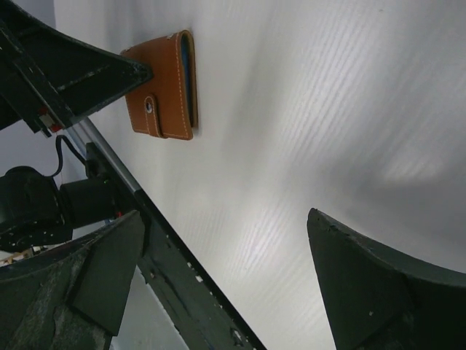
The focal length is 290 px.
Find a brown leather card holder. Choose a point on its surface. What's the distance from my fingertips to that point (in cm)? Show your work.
Where the fingertips would meet: at (225, 216), depth ≈ 14.9 cm
Brown leather card holder: at (162, 106), depth ≈ 24.4 cm
Forward = object depth − fingertip depth = 24.4 − 14.9 = 9.5 cm
Right of the fingertips ≈ -5.7 cm
Down from the fingertips ≈ -8.1 cm
Distance = √(forward² + right² + down²) = √(9.5² + (-5.7)² + (-8.1)²) = 13.7 cm
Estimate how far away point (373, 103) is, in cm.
13.0
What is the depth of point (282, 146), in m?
0.175
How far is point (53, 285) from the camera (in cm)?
7.2
